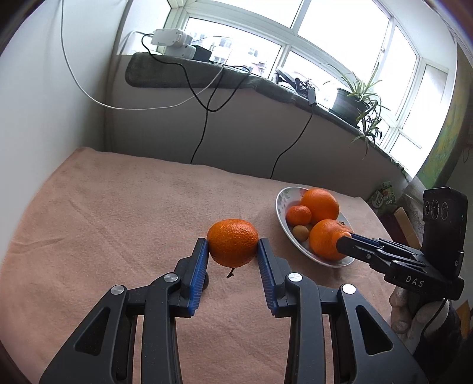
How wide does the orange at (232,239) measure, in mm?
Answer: Best guess: 33 mm.
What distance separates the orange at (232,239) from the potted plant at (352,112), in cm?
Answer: Looks like 68.1 cm.
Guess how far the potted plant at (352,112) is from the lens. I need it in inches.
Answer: 20.1 in from the camera.
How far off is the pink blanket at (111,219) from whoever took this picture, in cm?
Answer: Estimated at 19.5 cm.
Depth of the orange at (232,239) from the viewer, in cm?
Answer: 11.4 cm or so.
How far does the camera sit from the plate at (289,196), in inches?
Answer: Looks like 12.8 in.
